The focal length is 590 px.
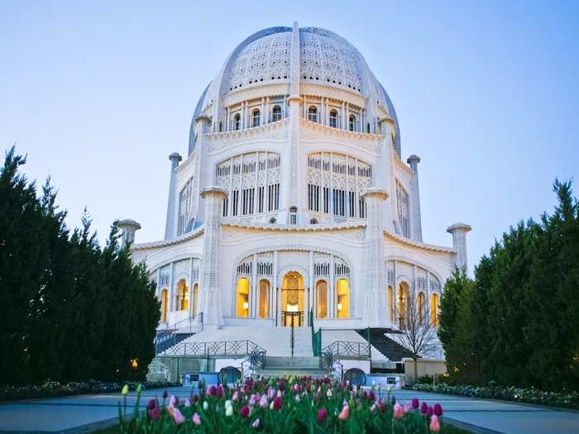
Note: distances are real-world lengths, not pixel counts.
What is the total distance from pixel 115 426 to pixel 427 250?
39.3 meters

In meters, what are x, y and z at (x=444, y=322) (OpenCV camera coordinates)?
(5.63, 3.84, 21.58)

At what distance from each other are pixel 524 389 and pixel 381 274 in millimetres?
24414

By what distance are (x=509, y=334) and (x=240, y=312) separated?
27.7 metres

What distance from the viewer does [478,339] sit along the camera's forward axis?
17.2 meters

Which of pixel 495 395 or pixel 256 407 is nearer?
pixel 256 407

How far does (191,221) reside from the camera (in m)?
50.5

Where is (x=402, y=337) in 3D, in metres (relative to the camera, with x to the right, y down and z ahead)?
(6.91, 7.39, 36.38)

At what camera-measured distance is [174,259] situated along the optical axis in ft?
145

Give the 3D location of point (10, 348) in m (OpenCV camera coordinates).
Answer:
(-6.36, 3.00, 13.54)

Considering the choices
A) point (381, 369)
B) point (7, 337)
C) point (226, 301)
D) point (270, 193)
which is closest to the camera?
point (7, 337)

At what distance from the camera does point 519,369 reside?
15281mm

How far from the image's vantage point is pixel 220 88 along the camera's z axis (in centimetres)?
5553

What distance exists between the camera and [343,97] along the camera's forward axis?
179 feet

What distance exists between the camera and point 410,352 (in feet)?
107

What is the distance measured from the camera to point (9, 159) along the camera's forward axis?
47.7 ft

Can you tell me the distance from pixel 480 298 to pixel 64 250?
39.3 ft

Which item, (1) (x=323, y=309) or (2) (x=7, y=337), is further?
(1) (x=323, y=309)

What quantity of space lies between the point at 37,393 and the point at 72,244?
4.28 metres

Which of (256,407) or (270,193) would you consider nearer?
(256,407)

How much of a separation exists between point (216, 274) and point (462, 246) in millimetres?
19417

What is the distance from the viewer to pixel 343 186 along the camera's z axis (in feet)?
165

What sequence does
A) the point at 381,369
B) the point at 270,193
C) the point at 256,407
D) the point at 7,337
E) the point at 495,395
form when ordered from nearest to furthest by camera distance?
the point at 256,407 < the point at 7,337 < the point at 495,395 < the point at 381,369 < the point at 270,193
